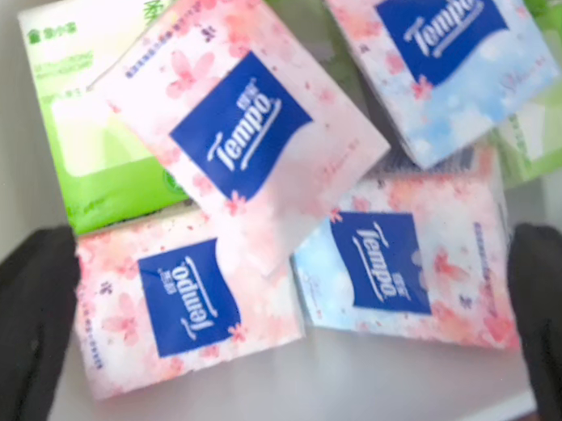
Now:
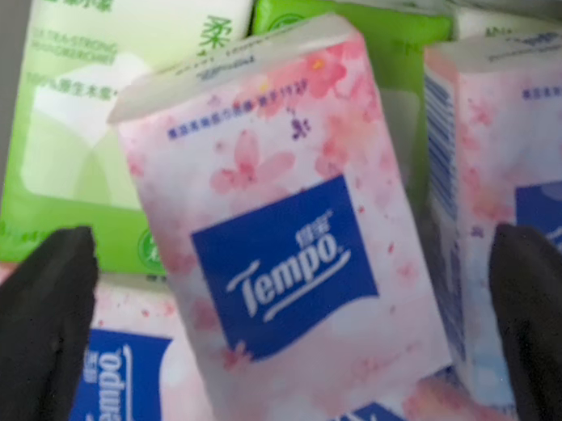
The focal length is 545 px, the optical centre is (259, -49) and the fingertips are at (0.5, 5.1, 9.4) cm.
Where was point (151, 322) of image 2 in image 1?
[197, 232]
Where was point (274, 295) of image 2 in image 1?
[241, 149]
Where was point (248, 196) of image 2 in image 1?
[194, 92]
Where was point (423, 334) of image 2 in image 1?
[358, 133]
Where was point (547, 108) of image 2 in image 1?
out of view
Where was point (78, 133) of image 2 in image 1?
[91, 122]
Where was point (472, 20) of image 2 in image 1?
out of view
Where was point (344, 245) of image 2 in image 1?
[273, 96]
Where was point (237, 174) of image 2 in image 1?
[181, 81]
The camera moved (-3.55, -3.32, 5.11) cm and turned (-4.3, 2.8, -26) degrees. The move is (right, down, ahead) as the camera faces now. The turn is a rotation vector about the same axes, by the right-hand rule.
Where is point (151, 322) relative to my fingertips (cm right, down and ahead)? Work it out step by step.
Match in image 1: (197, 232)
Lens distortion: small
Without the rotation = (197, 232) rotated by (4.3, -2.8, 26) degrees = (67, 127)
Parallax in y = 127 − 322 = -195 px
Pixels from centre = 127 − (-49) = 176 px
Depth = (focal length × move down − pixels from centre × move ahead) ÷ parallax = (545 × (-3.32) − 176 × 5.11) ÷ (-195) = (-1809.4 − 899.36) ÷ (-195) = -2708.76 ÷ (-195) = 13.9 cm
Right of the camera ≈ -2.8 cm
Down from the camera ≈ 8.8 cm
From the fingertips = (right, down, depth) − fingertips = (-2.8, 8.8, 13.9) − (0.5, 5.1, 9.4) = (-3.3, 3.7, 4.5) cm
Would the fingertips close on that exact spot? no
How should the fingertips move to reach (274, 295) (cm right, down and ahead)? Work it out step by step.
Match in image 1: (241, 149)
Lens distortion: small
Without the rotation = (241, 149) rotated by (4.3, -2.8, 26) degrees = (141, 73)
Parallax in y = 73 − 295 = -222 px
Pixels from centre = 73 − (-49) = 122 px
Depth = (focal length × move down − pixels from centre × move ahead) ÷ parallax = (545 × (-3.32) − 122 × 5.11) ÷ (-222) = (-1809.4 − 623.42) ÷ (-222) = -2432.82 ÷ (-222) = 11.0 cm
Right of the camera ≈ 0.3 cm
Down from the camera ≈ 6.5 cm
From the fingertips = (right, down, depth) − fingertips = (0.3, 6.5, 11.0) − (0.5, 5.1, 9.4) = (-0.2, 1.4, 1.6) cm
Would the fingertips close on that exact spot? no
